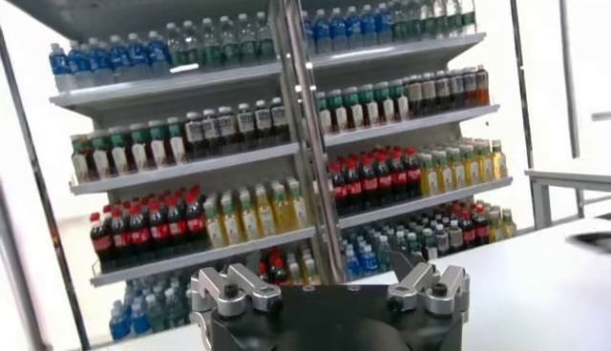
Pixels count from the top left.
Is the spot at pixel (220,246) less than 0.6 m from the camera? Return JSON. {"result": false}
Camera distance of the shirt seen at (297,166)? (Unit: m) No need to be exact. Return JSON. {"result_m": null}
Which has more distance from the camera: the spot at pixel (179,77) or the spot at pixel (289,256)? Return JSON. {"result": "spot at pixel (289,256)"}
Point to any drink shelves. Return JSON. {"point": [286, 143]}
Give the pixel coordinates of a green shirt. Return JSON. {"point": null}
